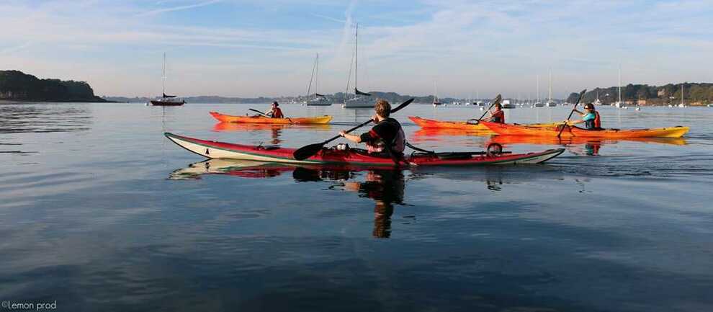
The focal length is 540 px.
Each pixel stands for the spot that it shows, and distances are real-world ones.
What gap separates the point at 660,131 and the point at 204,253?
2710 cm

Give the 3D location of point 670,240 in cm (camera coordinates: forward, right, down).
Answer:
(709, 413, 111)

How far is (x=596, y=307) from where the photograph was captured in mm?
4781

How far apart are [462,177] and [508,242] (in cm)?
594

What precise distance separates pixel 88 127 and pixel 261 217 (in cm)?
3174

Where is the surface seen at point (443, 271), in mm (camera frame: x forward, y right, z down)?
(5742, 924, 1227)

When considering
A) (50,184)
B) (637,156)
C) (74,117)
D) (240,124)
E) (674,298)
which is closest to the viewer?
(674,298)

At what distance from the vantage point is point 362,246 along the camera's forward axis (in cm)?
675

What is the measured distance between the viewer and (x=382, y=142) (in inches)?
527

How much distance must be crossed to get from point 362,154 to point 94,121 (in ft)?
126

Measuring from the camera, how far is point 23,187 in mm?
11180

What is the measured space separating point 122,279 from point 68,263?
951 millimetres

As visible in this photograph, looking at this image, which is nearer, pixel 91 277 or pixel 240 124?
pixel 91 277

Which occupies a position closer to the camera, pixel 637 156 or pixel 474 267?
pixel 474 267

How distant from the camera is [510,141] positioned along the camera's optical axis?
86.6ft

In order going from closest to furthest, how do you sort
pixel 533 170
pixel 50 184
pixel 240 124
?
pixel 50 184 → pixel 533 170 → pixel 240 124

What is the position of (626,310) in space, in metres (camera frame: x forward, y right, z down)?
(4.71, 2.35, 1.35)

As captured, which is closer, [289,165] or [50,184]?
[50,184]

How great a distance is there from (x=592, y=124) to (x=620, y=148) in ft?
17.2

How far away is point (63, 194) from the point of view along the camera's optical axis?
10523mm

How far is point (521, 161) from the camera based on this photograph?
14.5 metres

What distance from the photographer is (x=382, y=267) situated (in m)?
5.87

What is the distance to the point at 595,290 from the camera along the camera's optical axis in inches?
205
